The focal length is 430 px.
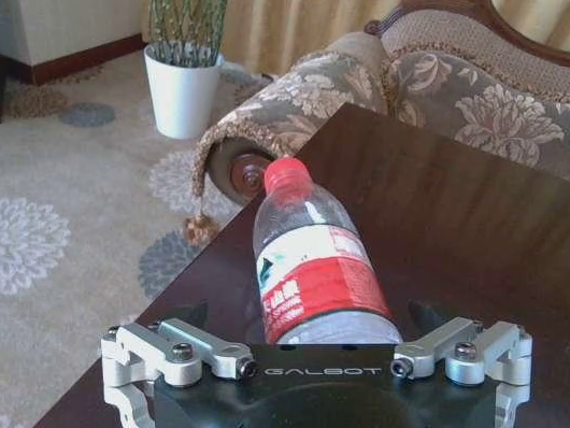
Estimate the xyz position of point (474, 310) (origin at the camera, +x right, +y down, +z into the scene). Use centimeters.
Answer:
(13.0, 6.6, 28.9)

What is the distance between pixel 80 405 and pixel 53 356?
1.01 m

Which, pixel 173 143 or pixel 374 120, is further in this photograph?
pixel 173 143

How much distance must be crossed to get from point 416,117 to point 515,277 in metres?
1.08

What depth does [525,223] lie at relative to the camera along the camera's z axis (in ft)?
1.24

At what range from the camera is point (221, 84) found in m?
2.40

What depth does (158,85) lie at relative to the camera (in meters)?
1.75

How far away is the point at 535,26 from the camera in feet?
5.86

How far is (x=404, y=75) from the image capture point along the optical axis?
1292 millimetres

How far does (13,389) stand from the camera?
0.98 meters

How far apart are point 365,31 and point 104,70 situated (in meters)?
1.48

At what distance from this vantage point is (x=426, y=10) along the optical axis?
142.4cm

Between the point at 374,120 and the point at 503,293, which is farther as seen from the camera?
the point at 374,120

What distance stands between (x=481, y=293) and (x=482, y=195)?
0.439ft

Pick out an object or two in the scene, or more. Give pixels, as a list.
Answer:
- upright bottle (313, 270)

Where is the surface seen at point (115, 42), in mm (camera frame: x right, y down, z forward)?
(-964, -977, 2392)

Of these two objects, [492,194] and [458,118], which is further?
[458,118]

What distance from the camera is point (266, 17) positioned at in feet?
7.24
